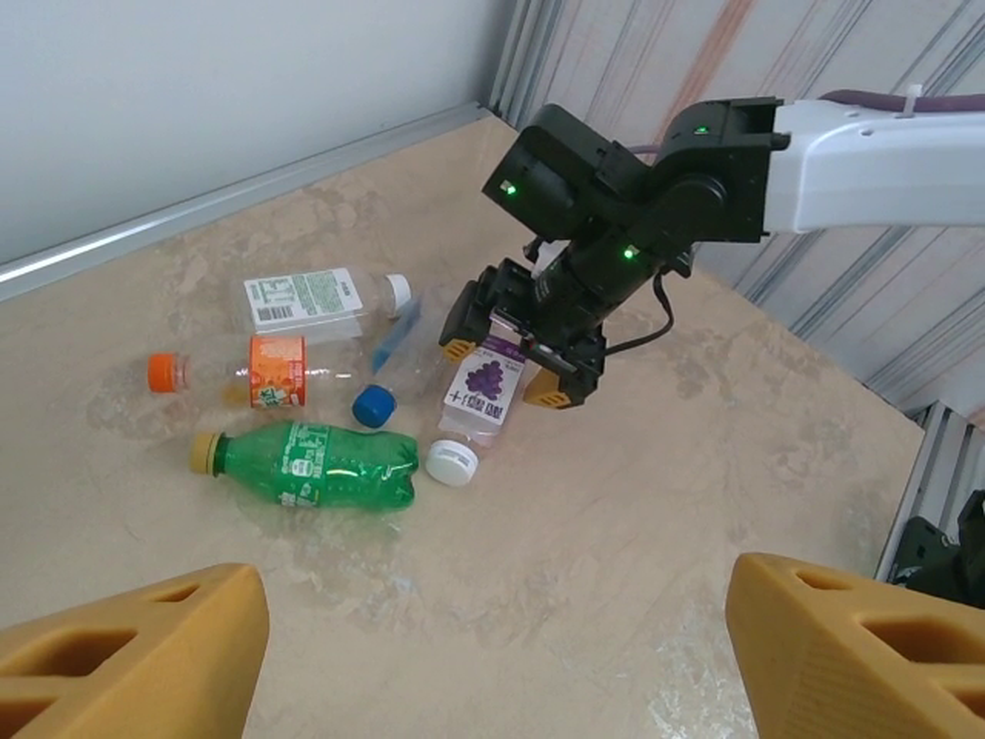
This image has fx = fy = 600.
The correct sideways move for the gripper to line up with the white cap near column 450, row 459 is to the left.
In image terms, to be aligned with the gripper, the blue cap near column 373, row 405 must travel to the right.
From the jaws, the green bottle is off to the left as seen in the photo.
